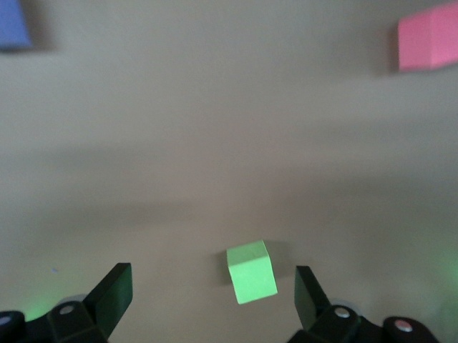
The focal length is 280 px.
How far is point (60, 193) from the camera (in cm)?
40.5
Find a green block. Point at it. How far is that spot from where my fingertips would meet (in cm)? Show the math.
Where the fingertips would meet: at (213, 279), depth ≈ 16.4 cm
Green block: at (252, 271), depth ≈ 39.0 cm
Ahead = object depth - fingertip depth = 39.0 - 16.4 = 22.6 cm
Right of the fingertips ≈ 4.0 cm
Down from the fingertips ≈ 7.5 cm
Total distance = sqrt(ahead^2 + right^2 + down^2) = sqrt(22.6^2 + 4.0^2 + 7.5^2) = 24.1 cm
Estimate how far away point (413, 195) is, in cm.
43.4
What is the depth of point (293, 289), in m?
0.48
